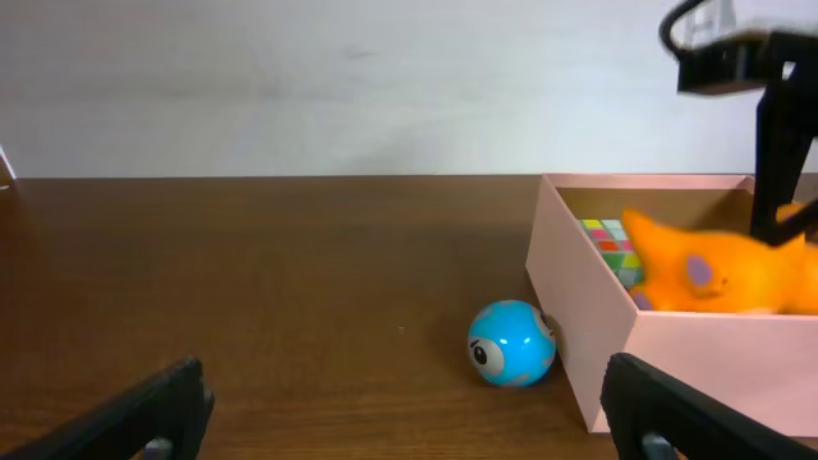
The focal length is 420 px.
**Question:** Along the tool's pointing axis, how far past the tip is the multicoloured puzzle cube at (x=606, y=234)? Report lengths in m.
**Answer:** 0.259 meters

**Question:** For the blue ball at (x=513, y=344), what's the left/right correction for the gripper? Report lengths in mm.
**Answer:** right by 67 millimeters

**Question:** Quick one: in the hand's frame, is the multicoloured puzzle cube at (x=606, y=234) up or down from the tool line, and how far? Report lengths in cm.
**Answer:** down by 9.2 centimeters

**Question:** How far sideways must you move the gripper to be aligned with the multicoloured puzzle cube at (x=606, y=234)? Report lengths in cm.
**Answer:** right by 17.5 centimeters

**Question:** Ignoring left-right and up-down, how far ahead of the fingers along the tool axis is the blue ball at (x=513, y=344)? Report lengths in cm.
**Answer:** 13.6 centimeters

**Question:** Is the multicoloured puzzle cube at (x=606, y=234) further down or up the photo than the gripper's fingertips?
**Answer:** up

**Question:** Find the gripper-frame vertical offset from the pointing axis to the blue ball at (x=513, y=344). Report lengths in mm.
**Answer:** down by 110 millimeters

